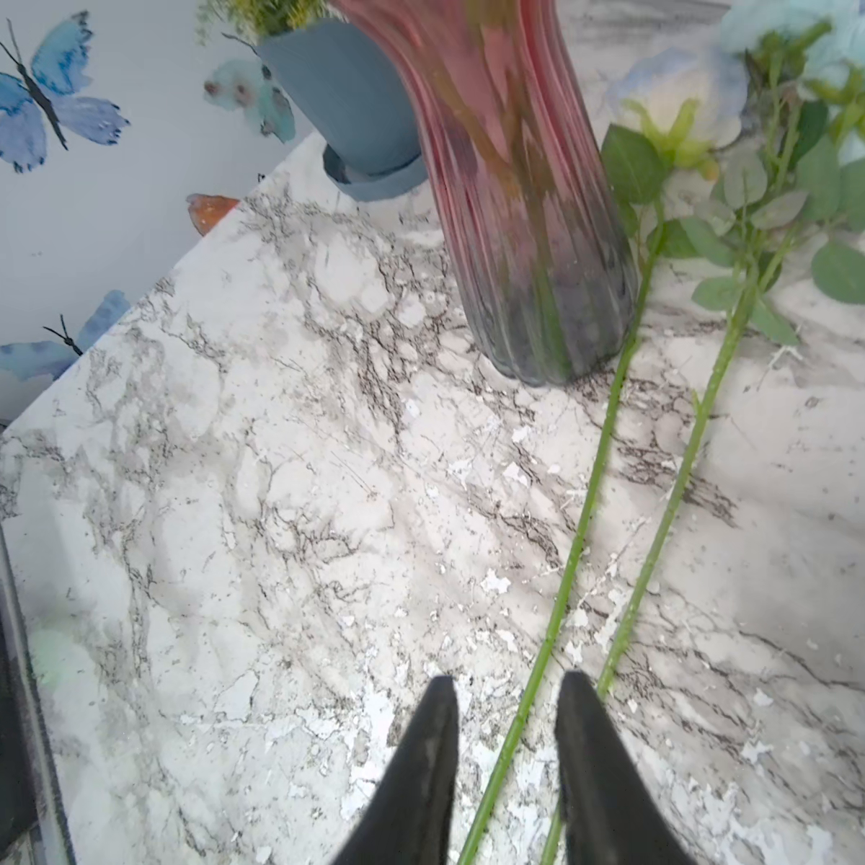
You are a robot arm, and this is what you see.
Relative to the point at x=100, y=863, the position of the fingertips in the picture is higher.
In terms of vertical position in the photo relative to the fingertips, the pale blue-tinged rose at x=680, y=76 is further up.
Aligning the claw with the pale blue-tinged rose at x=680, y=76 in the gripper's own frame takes 4.4 inches right and 5.4 inches up.
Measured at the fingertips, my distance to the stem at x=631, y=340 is 9.6 inches.
